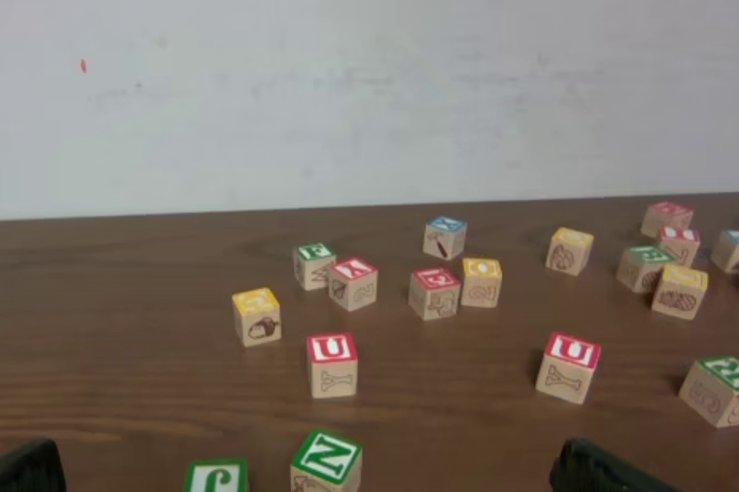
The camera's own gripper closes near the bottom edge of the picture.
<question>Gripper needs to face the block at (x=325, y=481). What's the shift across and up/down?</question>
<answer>Approximately 0.011 m right and 0.126 m down.</answer>
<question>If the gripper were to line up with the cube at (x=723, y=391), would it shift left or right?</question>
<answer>Hmm, right.</answer>
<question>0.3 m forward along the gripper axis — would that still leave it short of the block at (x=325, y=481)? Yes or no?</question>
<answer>No.</answer>
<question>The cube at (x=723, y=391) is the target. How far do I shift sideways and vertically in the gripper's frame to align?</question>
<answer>Move 0.252 m right and 0.118 m down.</answer>
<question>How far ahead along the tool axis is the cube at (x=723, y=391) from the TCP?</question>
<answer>Around 0.176 m forward.</answer>
